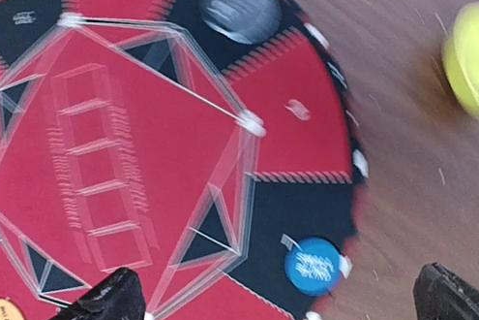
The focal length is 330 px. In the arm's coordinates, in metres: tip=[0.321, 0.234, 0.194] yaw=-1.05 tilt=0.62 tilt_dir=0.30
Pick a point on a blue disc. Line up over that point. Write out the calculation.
Blue disc: at (312, 264)
Going straight down, the gripper lands at: (245, 220)
Error right in the picture ≈ 0.057 m
Error up in the picture ≈ -0.042 m
Picture right, in the arm's axes = (cos(yaw), sin(yaw)) = (cos(-1.05), sin(-1.05)) = (0.498, -0.867)
Picture up, in the arm's axes = (-sin(yaw), cos(yaw)) = (0.867, 0.498)
Move = error right · picture right + error up · picture up = 0.057 · (0.498, -0.867) + (-0.042) · (0.867, 0.498) = (-0.008, -0.070) m
Target = tip + move = (0.321, 0.234) + (-0.008, -0.070) = (0.313, 0.164) m
Length of the move = √((-0.008)² + (-0.070)²) = 0.070 m
Lined up before the move (within 0.02 m)? 0.070 ≥ 0.02, so no
